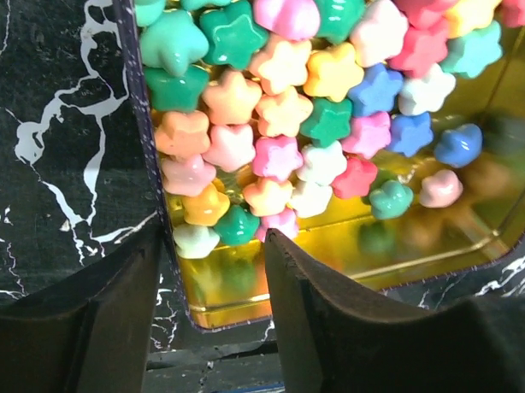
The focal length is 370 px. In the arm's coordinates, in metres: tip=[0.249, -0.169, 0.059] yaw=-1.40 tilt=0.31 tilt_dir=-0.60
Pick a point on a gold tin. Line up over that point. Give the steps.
Gold tin: pixel (392, 231)
Going straight down, the gripper lands at: (199, 195)
Error right in the picture ≈ 0.110 m
Error up in the picture ≈ -0.040 m
Picture right, in the arm's axes = (cos(yaw), sin(yaw)) = (cos(-1.40), sin(-1.40)) = (0.170, -0.985)
Picture up, in the arm's axes = (-sin(yaw), cos(yaw)) = (0.985, 0.170)
Move = error right × picture right + error up × picture up = 0.110 × (0.170, -0.985) + (-0.040) × (0.985, 0.170) = (-0.021, -0.115) m
Goal = tip + move = (0.249, -0.169) + (-0.021, -0.115) = (0.228, -0.284) m
Length of the move = √((-0.021)² + (-0.115)²) = 0.117 m
Lined up already (within 0.02 m)? 0.117 ≥ 0.02, so no
